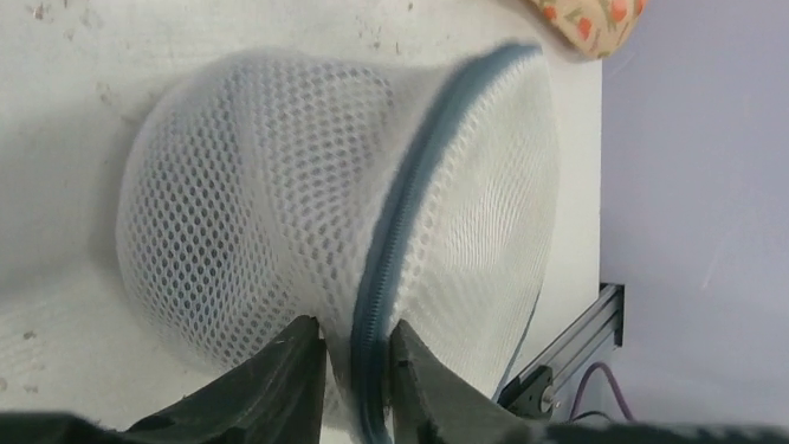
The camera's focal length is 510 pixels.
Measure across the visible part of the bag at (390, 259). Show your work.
Real size ≈ 17.0 cm
Endpoints: (121, 266), (547, 255)
Apparent size = √((547 - 121)² + (266 - 255)²) = 426 px
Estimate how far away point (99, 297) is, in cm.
21.9
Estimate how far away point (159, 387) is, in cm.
24.5
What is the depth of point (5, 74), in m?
0.184
